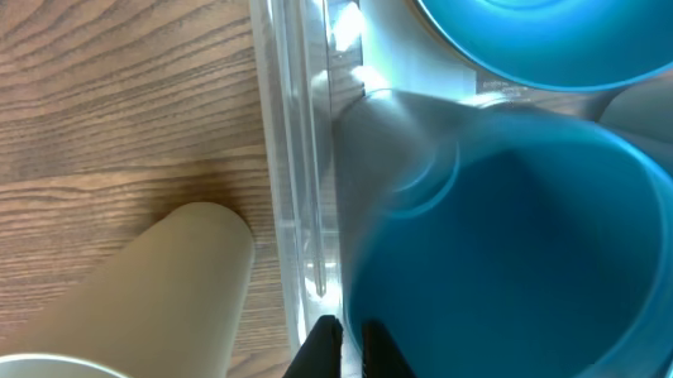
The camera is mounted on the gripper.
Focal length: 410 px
Which object, point x=148, y=161 or point x=621, y=72, has more distance to the camera? Reply in plain English.
Checking point x=148, y=161 against point x=621, y=72, the farther from the camera turns out to be point x=148, y=161.
What depth would a depth sensor at the camera report for point x=483, y=66 (cm)? Reply in plain English.
The range from the camera to point x=483, y=66 is 17 cm.
From the camera's point of view, is point x=320, y=44 or point x=74, y=267 farther away? Reply in plain English.
Checking point x=74, y=267 against point x=320, y=44, the farther from the camera turns out to be point x=74, y=267.
Work out how far point x=74, y=267 is from point x=154, y=110. Use cm. Reply in plain English.
The distance separating point x=74, y=267 and point x=154, y=110 is roughly 14 cm.
i need the depth for point x=154, y=110
Use cm. Reply in plain English.
Along the camera's viewing axis, point x=154, y=110 is 27 cm out.
Where along the depth axis is point x=8, y=268, counting from the camera (cm)? Reply in plain English.
Measured from the camera, point x=8, y=268 is 31 cm away.
